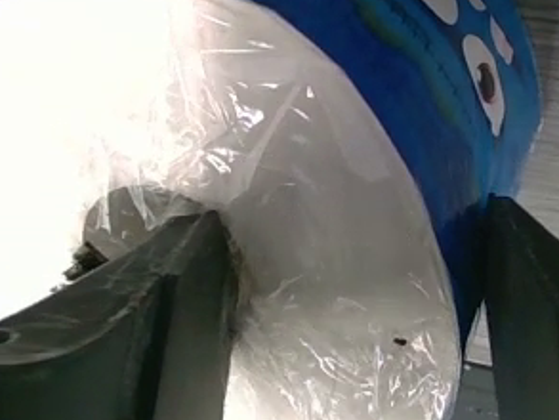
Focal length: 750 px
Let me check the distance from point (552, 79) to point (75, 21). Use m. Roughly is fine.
0.13 meters
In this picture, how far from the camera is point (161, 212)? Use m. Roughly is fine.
0.13 meters
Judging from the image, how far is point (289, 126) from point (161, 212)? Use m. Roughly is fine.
0.03 meters
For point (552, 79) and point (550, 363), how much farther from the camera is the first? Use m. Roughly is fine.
0.11 meters
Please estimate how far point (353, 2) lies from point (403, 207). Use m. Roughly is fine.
0.03 meters
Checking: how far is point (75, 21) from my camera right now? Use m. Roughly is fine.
0.12 meters
